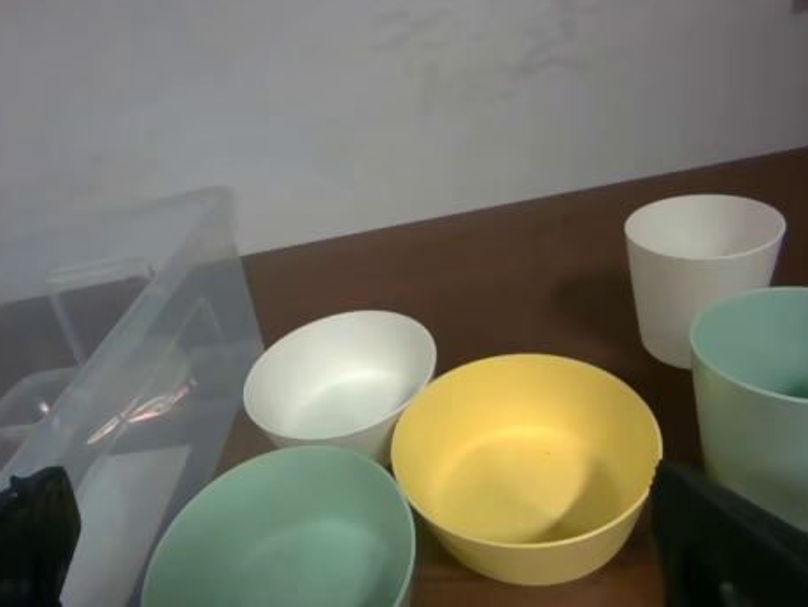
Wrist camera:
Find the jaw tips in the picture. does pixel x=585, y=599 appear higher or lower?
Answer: Lower.
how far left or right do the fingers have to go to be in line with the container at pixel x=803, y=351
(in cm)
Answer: 21 cm right.
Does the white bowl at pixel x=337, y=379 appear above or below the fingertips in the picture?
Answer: Above.
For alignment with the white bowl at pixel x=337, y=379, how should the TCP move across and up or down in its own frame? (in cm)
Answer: 1 cm left, 15 cm down.
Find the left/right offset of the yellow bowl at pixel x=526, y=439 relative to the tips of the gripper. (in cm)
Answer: 10 cm right.
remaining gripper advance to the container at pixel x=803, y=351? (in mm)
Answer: About 151 mm.
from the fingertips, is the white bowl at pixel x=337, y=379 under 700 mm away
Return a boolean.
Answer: True
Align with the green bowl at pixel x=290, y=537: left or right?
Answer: Left.
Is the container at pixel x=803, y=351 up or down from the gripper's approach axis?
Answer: Down.
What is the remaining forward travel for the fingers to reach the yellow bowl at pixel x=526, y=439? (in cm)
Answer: About 18 cm.
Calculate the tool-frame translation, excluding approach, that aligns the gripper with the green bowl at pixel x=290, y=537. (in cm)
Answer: 3 cm left, 17 cm down.
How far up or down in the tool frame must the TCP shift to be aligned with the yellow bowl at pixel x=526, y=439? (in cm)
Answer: 14 cm down.
